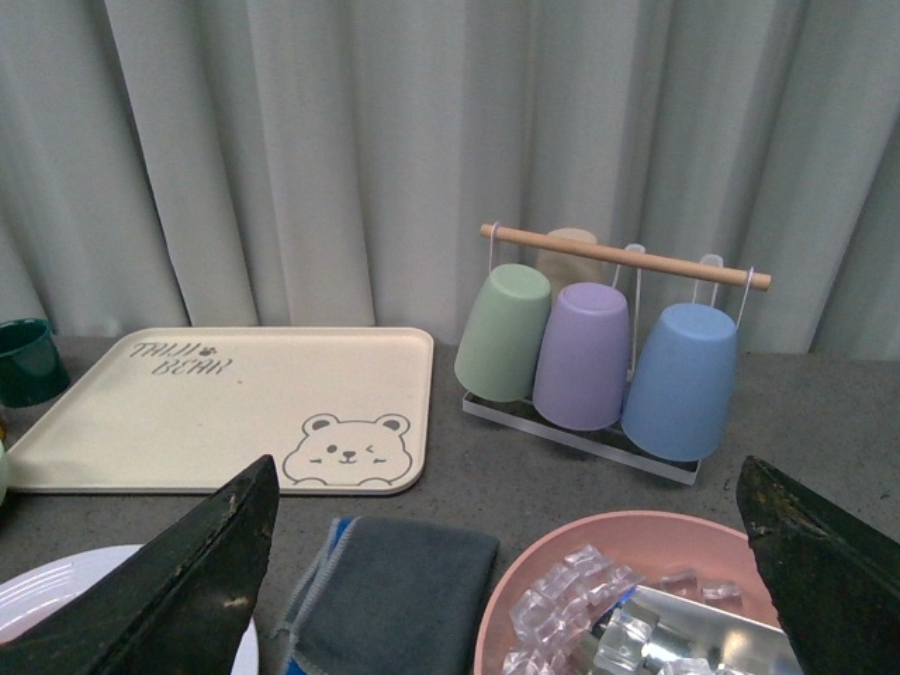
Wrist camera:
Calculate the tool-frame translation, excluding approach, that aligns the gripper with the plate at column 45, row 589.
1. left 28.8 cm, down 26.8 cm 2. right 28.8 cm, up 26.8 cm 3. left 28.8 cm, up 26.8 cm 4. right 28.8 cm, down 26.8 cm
1
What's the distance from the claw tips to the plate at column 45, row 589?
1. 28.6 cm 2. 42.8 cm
2
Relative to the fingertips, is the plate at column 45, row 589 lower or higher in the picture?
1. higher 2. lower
2
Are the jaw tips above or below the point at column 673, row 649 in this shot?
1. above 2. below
1
